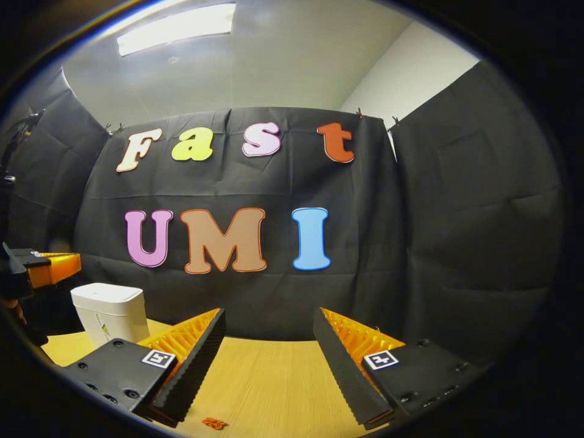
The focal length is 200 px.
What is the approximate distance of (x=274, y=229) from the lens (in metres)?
0.796

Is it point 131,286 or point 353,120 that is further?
point 353,120

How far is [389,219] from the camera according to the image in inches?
34.31

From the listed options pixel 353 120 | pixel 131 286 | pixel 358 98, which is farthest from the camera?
pixel 358 98

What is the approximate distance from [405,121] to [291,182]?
38.26 inches

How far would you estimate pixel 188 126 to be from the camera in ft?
3.054

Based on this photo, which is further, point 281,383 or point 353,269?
point 353,269

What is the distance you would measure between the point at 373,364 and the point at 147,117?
9.094ft

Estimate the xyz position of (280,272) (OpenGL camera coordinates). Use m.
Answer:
(-0.041, -0.236, -0.762)

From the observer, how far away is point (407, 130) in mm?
992

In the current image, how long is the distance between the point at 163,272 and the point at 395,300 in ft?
3.521

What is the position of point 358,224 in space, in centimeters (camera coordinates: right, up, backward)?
(28.7, -1.9, -83.6)

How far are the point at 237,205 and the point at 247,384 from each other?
73.1 centimetres

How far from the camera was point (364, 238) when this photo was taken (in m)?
0.826

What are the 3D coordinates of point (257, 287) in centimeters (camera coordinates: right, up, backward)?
(-13.2, -30.6, -74.2)

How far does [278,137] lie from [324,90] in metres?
1.628

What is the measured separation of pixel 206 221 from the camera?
0.759 metres

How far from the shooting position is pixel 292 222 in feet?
2.657

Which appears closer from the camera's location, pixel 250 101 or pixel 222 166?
pixel 222 166

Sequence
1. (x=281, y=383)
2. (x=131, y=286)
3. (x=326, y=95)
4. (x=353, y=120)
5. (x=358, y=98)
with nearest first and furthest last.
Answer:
(x=281, y=383), (x=131, y=286), (x=353, y=120), (x=358, y=98), (x=326, y=95)

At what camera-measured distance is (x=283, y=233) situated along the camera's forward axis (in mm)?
796

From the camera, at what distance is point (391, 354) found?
0.063 meters

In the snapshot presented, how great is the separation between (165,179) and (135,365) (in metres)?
0.982
